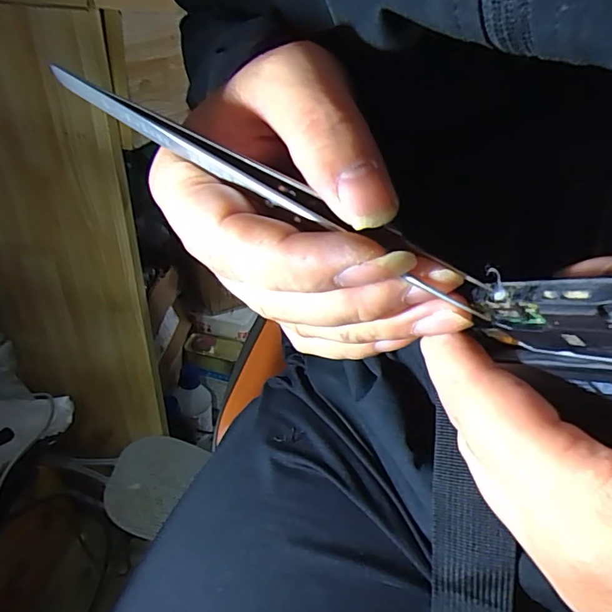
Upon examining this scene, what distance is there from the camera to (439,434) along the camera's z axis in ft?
0.647

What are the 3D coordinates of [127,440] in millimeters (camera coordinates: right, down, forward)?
(-261, 197, 701)

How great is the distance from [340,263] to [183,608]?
198mm

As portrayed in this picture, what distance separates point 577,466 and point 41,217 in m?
0.568

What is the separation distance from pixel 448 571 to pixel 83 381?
1.913ft

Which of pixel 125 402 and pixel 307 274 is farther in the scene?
pixel 125 402

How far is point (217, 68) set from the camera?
8.70 inches

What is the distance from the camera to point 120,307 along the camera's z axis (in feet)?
1.887

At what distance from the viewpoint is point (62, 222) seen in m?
0.527

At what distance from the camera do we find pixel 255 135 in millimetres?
156

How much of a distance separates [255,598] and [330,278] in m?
0.179

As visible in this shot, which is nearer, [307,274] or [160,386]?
[307,274]

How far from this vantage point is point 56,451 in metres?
0.610

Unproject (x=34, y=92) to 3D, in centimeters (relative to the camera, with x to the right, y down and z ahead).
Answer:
(-26.1, -20.5, 46.0)

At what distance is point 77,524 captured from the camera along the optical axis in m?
0.736

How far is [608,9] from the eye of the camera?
0.107m

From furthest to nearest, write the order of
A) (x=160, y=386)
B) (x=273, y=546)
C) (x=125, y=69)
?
(x=160, y=386), (x=125, y=69), (x=273, y=546)

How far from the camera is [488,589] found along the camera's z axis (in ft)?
0.634

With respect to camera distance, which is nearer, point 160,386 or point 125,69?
point 125,69

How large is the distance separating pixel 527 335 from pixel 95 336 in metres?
0.580

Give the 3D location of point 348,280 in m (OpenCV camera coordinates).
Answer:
(0.011, -0.006, 0.122)

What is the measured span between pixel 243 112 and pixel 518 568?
198 millimetres

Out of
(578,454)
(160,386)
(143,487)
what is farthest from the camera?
(160,386)
